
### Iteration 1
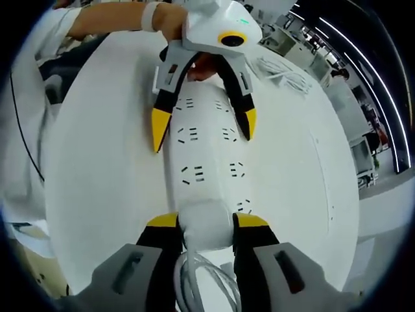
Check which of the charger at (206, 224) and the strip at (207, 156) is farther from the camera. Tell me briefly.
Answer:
The strip is more distant.

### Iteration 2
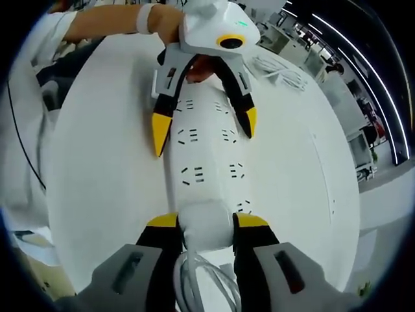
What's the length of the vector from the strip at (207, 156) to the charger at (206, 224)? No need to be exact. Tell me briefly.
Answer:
Roughly 8 cm in a straight line.
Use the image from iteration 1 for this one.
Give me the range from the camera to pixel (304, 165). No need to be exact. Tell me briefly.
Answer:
Somewhere near 24 cm.
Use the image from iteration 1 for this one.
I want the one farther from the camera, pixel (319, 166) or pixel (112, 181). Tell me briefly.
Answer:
Pixel (319, 166) is further.
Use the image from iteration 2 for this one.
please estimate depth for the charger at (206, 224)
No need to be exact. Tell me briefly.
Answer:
Maybe 8 cm.
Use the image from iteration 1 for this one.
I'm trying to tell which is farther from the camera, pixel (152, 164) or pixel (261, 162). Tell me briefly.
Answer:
The farther one is pixel (261, 162).
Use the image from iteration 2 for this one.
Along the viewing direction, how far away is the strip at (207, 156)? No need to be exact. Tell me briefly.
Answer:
It's about 15 cm away.
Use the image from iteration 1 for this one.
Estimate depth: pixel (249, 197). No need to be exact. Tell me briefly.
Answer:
Depth: 16 cm.
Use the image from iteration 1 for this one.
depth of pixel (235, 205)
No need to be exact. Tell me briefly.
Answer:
Approximately 14 cm.
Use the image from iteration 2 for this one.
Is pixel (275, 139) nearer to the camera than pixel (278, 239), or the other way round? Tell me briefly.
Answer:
Closer: pixel (278, 239)
